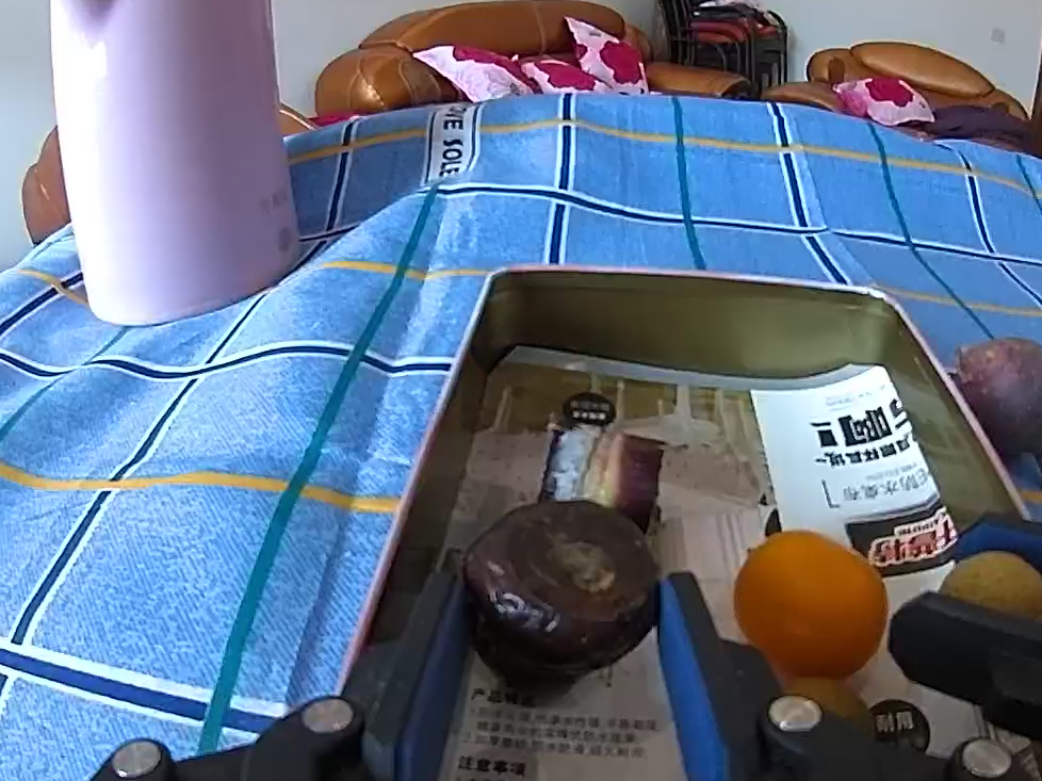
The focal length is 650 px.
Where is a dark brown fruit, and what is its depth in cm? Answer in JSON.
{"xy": [565, 575], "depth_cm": 11.6}
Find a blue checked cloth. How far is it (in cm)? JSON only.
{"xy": [61, 537], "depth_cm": 17.3}
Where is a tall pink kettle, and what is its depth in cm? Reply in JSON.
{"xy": [162, 3], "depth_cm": 21.2}
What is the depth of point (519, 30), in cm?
253.6
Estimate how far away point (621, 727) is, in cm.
14.0
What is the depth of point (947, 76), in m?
2.843
